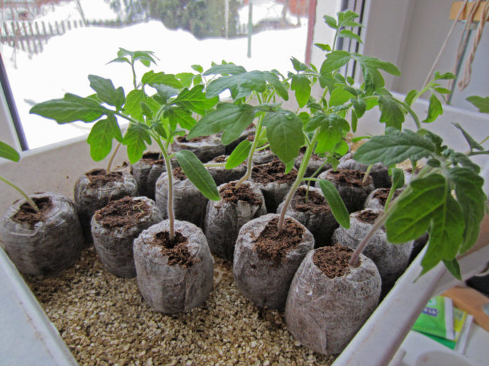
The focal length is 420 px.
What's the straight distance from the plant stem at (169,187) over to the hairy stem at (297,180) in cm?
around 6.6 cm
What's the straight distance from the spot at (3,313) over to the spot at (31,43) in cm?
around 22.7 cm
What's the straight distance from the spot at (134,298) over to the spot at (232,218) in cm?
around 7.5 cm
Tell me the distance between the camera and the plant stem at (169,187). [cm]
around 21.6 cm
